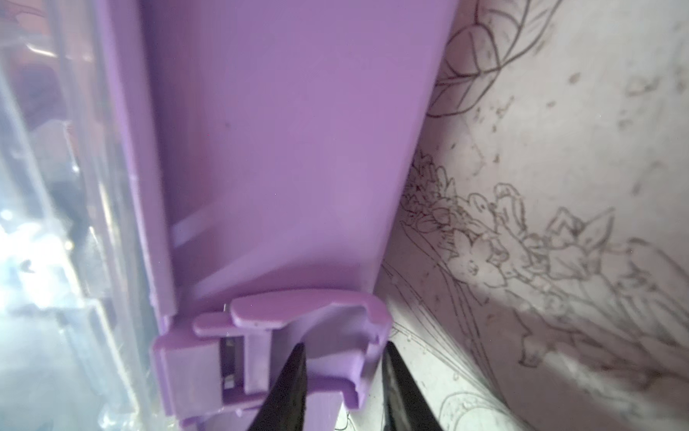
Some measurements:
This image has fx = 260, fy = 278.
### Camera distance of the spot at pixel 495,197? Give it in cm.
8.2

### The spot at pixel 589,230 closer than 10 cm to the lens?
Yes.

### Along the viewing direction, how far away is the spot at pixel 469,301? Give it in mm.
93

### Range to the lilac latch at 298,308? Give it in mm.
78

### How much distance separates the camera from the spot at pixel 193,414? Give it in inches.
3.1

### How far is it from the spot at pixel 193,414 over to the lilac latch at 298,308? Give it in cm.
4.5

